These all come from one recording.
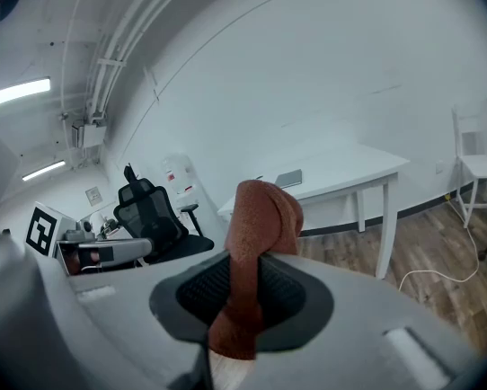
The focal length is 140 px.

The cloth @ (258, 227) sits 4.0 inches from the camera.
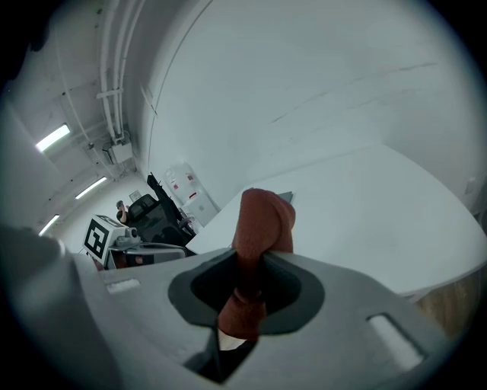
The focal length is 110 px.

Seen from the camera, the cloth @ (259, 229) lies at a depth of 3.8 inches.
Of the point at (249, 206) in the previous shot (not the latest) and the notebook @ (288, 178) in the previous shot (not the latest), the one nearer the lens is the point at (249, 206) in the previous shot (not the latest).
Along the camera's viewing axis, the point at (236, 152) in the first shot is 52.0 inches out.
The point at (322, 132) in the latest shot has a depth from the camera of 19.7 inches.
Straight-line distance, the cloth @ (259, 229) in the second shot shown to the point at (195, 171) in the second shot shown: 57.0 inches.
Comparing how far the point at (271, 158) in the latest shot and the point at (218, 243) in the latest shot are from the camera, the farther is the point at (271, 158) in the latest shot.
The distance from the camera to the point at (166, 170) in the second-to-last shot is 58.9 inches.
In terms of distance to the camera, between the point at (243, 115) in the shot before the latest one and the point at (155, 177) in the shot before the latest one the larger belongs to the point at (155, 177) in the shot before the latest one.
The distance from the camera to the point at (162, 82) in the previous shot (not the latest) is 51.0 inches.
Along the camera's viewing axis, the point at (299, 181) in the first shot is 26.7 inches out.
